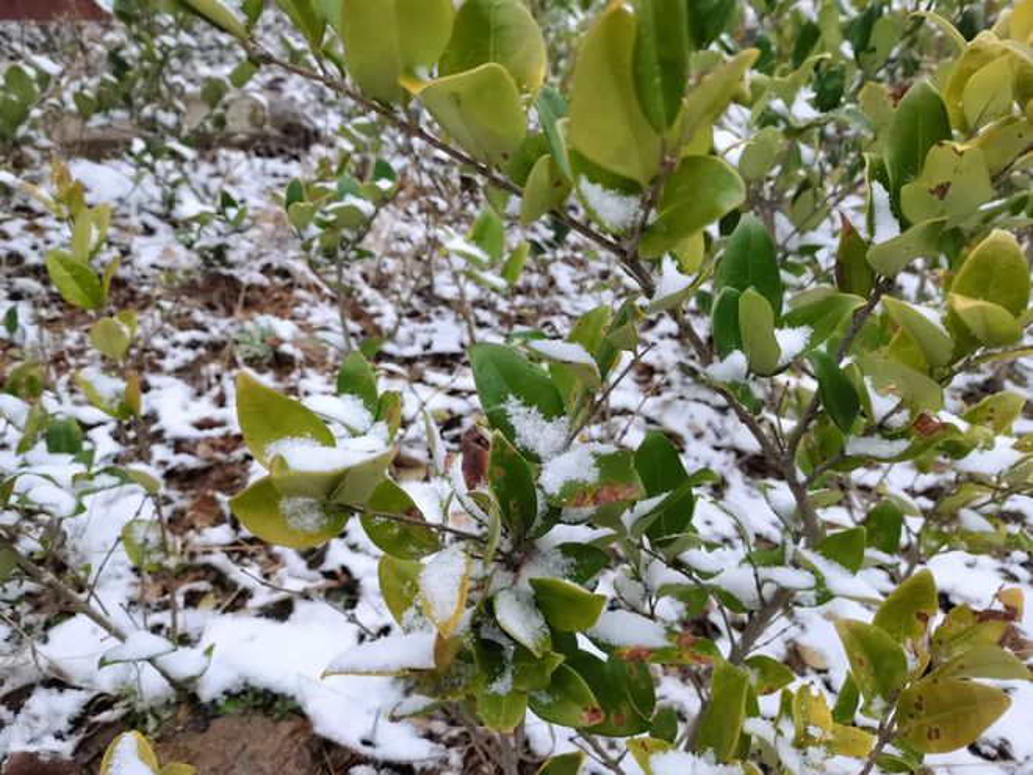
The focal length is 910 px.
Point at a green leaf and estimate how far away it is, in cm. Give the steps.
Location: (914, 135)
Opposite edges: (892, 201), (930, 85)
Size in the image = √((930 − 892)² + (201 − 85)²) = 122 px
Actual size ≈ 5.6 cm
Depth = focal length × actual size / size in the image = 910 × 5.6 / 122 = 41.8 cm
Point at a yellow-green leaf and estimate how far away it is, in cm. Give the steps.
Location: (287, 517)
Opposite edges: (230, 503), (340, 529)
Size in the image = √((340 − 230)² + (529 − 503)²) = 113 px
Actual size ≈ 4.6 cm
Depth = focal length × actual size / size in the image = 910 × 4.6 / 113 = 37.0 cm
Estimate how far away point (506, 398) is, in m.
0.416
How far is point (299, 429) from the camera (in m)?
0.379
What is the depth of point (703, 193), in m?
0.347
